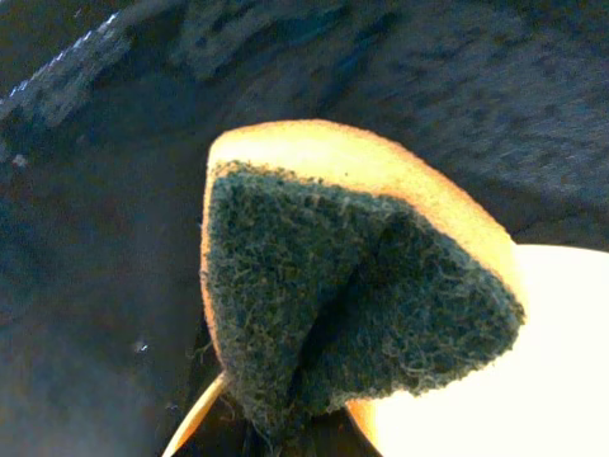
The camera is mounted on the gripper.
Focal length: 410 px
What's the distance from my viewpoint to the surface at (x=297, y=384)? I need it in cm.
6.8 centimeters.
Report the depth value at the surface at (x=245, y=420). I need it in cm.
6.5 centimeters.
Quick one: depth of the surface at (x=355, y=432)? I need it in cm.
6.1 centimeters.
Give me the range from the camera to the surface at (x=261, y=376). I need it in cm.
6.6 centimeters.
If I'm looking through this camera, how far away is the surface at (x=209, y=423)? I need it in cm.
6.2 centimeters.
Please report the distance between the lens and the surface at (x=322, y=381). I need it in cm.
6.5 centimeters.
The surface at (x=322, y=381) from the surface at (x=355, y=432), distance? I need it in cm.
0.9 centimeters.
